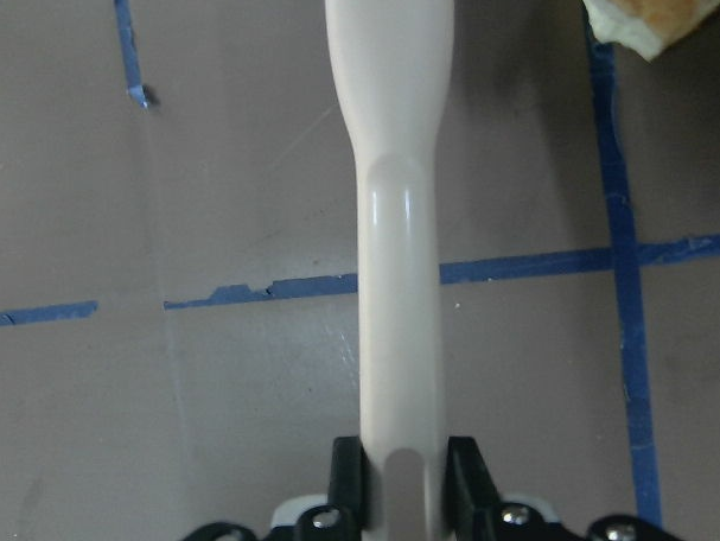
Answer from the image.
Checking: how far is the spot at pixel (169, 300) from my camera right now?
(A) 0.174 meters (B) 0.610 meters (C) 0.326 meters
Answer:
(C) 0.326 meters
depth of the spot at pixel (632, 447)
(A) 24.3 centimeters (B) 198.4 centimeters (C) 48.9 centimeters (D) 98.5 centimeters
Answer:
(A) 24.3 centimeters
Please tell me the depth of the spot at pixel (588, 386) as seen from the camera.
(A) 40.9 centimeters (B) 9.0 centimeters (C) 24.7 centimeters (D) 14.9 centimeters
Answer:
(C) 24.7 centimeters
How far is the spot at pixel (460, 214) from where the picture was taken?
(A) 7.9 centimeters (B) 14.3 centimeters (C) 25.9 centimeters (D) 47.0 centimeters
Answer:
(C) 25.9 centimeters
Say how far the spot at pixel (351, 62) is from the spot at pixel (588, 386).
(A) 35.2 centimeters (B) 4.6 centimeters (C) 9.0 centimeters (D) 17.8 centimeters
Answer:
(D) 17.8 centimeters
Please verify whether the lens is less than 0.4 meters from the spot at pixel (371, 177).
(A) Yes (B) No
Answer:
(A) Yes
